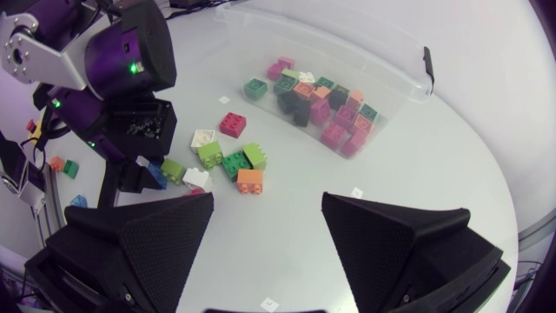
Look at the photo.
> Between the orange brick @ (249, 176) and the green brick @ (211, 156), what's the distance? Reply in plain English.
My estimate is 6.2 centimeters.
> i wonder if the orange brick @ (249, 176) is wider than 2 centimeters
Yep.
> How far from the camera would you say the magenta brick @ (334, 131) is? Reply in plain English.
Estimated at 26.8 centimeters.
